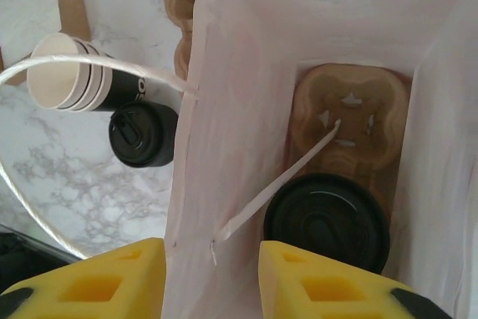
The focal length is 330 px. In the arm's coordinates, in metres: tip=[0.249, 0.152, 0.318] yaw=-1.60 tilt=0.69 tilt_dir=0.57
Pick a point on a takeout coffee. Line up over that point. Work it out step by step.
Takeout coffee: at (327, 218)
Spot straight below the gripper: (308, 203)
Error right in the image: about 0.013 m
Error up in the image: about -0.010 m
Image right, in the arm's axes = (cos(yaw), sin(yaw)) = (cos(-1.60), sin(-1.60)) = (-0.029, -1.000)
Image up, in the arm's axes = (-sin(yaw), cos(yaw)) = (1.000, -0.029)
Move = error right * image right + error up * image up = 0.013 * (-0.029, -1.000) + (-0.010) * (1.000, -0.029) = (-0.010, -0.013) m
Target = tip + move = (0.249, 0.152) + (-0.010, -0.013) = (0.239, 0.139) m
Length of the move = sqrt((-0.010)^2 + (-0.013)^2) = 0.016 m
Lined up before the move (within 0.02 m)? 0.016 < 0.02, so yes
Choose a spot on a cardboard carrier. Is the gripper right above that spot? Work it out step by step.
Cardboard carrier: at (348, 104)
Spot straight below the gripper: (308, 203)
Error right in the image: about 0.025 m
Error up in the image: about 0.096 m
Image right, in the arm's axes = (cos(yaw), sin(yaw)) = (cos(-1.60), sin(-1.60)) = (-0.029, -1.000)
Image up, in the arm's axes = (-sin(yaw), cos(yaw)) = (1.000, -0.029)
Move = error right * image right + error up * image up = 0.025 * (-0.029, -1.000) + 0.096 * (1.000, -0.029) = (0.095, -0.028) m
Target = tip + move = (0.249, 0.152) + (0.095, -0.028) = (0.344, 0.124) m
Length of the move = sqrt(0.095^2 + (-0.028)^2) = 0.099 m
Lined up (within 0.02 m)? 0.099 >= 0.02, so no
